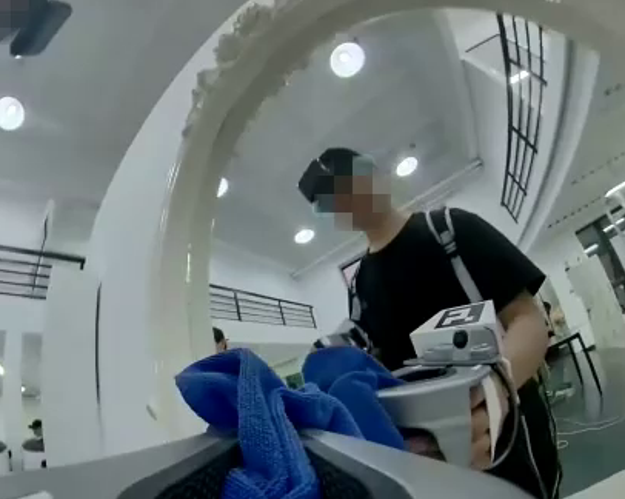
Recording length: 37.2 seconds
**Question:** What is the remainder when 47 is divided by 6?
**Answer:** 5

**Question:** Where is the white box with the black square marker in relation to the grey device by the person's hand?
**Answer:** The white box is on top of the grey device.

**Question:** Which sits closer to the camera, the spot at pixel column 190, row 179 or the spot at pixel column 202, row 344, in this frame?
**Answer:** The spot at pixel column 202, row 344.

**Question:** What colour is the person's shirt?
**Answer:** Black

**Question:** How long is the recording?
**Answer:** The recording is 37.2 seconds long.

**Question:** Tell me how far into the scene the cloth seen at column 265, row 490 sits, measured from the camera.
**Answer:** 50mm.

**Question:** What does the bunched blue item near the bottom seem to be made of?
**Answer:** Soft textured fabric

